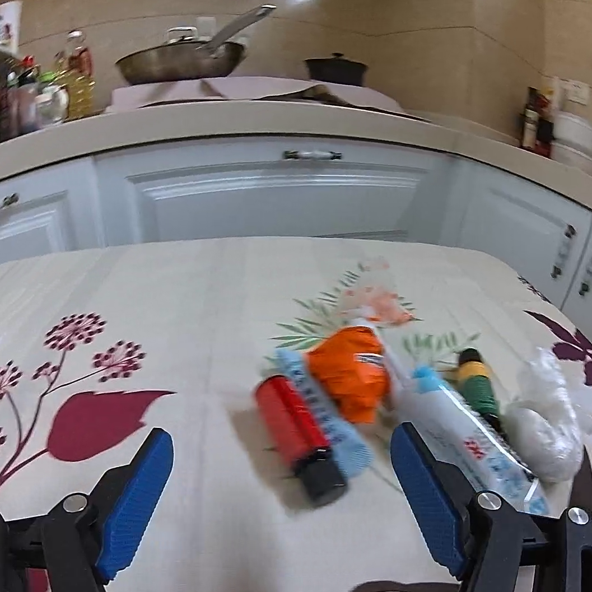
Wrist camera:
Determine whether the red bottle is narrower than 50mm.
yes
depth from camera for the red bottle
Give it in millimetres. Number only.
159
